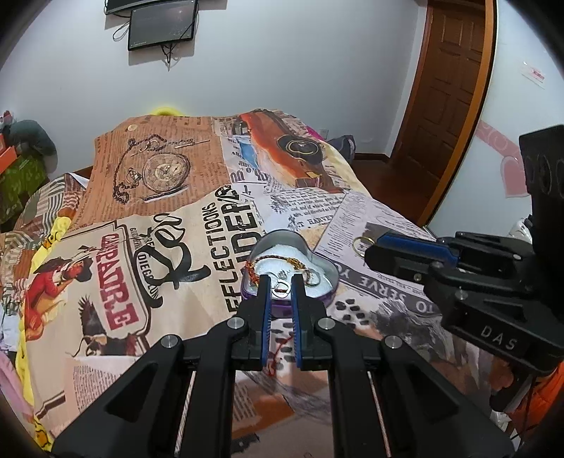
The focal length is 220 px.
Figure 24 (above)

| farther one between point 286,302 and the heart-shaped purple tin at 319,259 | The heart-shaped purple tin at 319,259 |
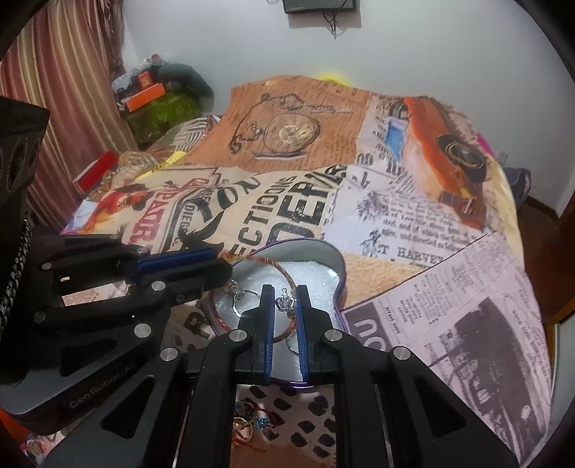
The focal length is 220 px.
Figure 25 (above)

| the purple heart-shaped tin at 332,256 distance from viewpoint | 0.149 m |
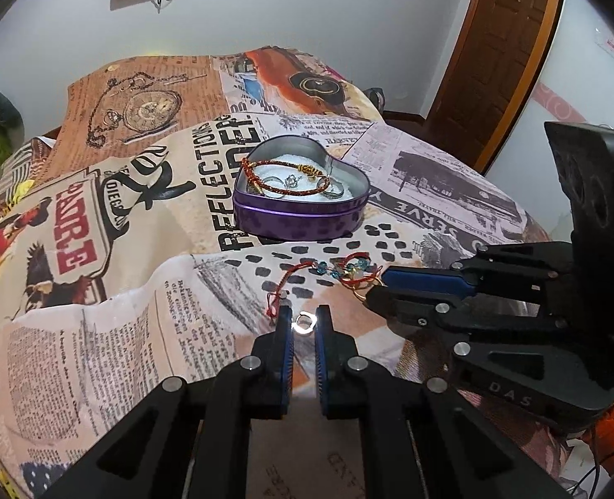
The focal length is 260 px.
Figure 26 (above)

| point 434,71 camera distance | 1.545 m |
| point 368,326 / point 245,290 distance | 0.073 m |
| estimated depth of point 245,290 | 0.142 m |
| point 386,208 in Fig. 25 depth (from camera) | 0.200 m |
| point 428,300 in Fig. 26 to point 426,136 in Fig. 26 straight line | 2.110 m |
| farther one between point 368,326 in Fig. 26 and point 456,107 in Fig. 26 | Point 456,107 in Fig. 26 |
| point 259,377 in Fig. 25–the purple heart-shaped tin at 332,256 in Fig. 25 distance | 0.101 m |
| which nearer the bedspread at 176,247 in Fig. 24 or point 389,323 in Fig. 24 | Point 389,323 in Fig. 24 |
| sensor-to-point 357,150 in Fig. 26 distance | 0.278 m |
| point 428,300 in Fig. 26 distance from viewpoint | 0.117 m |
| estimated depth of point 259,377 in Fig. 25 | 0.065 m |
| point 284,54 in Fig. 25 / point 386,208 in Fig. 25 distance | 1.347 m |
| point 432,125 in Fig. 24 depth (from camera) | 1.407 m |
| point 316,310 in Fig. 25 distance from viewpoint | 0.097 m |
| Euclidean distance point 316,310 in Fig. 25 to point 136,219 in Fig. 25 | 0.273 m |
